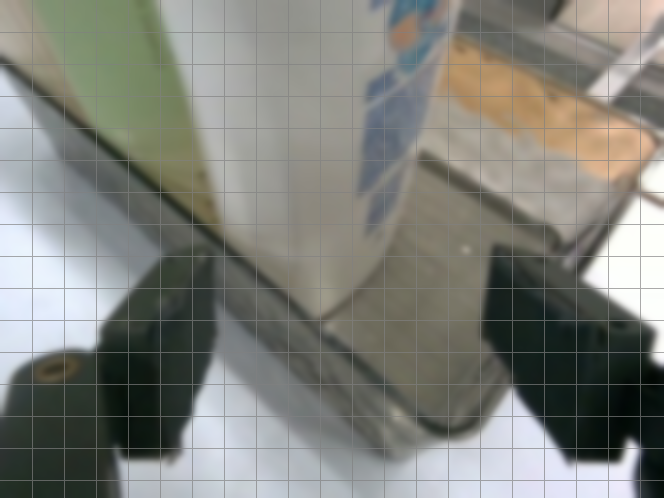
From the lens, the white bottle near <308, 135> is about 11 cm away.
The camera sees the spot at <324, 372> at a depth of 16 cm.
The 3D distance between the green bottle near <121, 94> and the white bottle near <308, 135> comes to 7 cm.
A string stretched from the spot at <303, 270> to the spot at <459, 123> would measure 13 cm.
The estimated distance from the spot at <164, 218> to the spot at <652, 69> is 158 cm.
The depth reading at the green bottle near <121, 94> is 14 cm.
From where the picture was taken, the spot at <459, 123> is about 24 cm away.
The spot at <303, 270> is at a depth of 16 cm.
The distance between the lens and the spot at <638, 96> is 126 cm.
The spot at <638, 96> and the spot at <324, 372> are 145 cm apart.
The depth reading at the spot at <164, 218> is 17 cm.
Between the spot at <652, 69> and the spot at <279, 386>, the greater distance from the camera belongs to the spot at <652, 69>.
